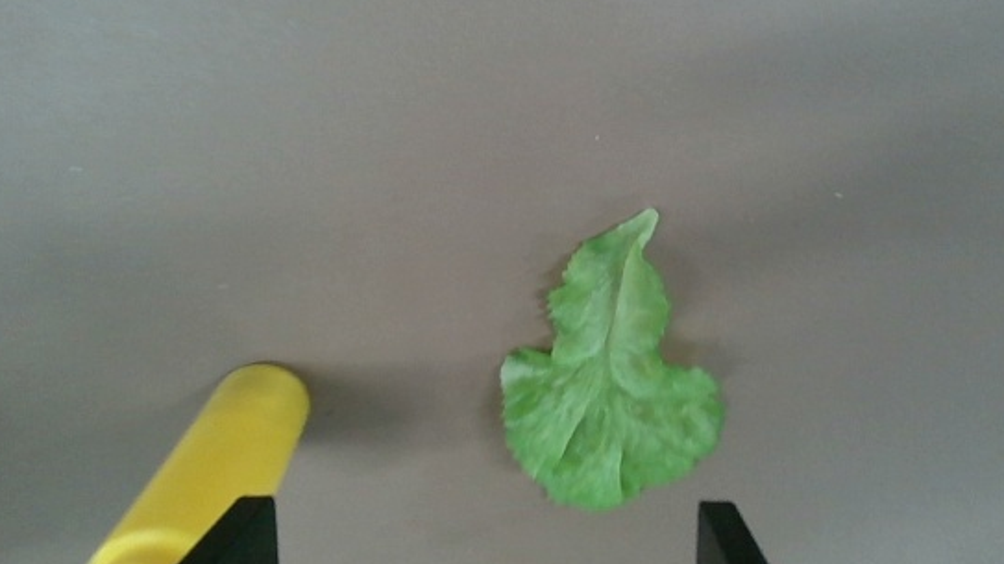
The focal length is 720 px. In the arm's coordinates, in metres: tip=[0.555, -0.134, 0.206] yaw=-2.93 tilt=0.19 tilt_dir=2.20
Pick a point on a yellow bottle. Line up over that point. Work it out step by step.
Yellow bottle: at (233, 455)
Going straight down, the gripper lands at: (482, 259)
Offset right in the image ≈ -0.105 m
Offset up in the image ≈ -0.057 m
Image right, in the arm's axes = (cos(yaw), sin(yaw)) = (cos(-2.93), sin(-2.93)) = (-0.978, -0.210)
Image up, in the arm's axes = (-sin(yaw), cos(yaw)) = (0.210, -0.978)
Move = offset right * image right + offset up * image up = -0.105 * (-0.978, -0.210) + (-0.057) * (0.210, -0.978) = (0.091, 0.078) m
Goal = tip + move = (0.555, -0.134) + (0.091, 0.078) = (0.646, -0.056) m
Distance to move = sqrt(0.091^2 + 0.078^2) = 0.120 m
Lined up before the move (within 0.02 m)? 0.120 >= 0.02, so no
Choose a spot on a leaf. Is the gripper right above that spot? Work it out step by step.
Leaf: at (603, 420)
Going straight down, the gripper lands at: (482, 259)
Offset right in the image ≈ 0.061 m
Offset up in the image ≈ -0.090 m
Image right, in the arm's axes = (cos(yaw), sin(yaw)) = (cos(-2.93), sin(-2.93)) = (-0.978, -0.210)
Image up, in the arm's axes = (-sin(yaw), cos(yaw)) = (0.210, -0.978)
Move = offset right * image right + offset up * image up = 0.061 * (-0.978, -0.210) + (-0.090) * (0.210, -0.978) = (-0.079, 0.075) m
Goal = tip + move = (0.555, -0.134) + (-0.079, 0.075) = (0.476, -0.059) m
Distance to move = sqrt((-0.079)^2 + 0.075^2) = 0.109 m
Lined up (within 0.02 m)? 0.109 >= 0.02, so no
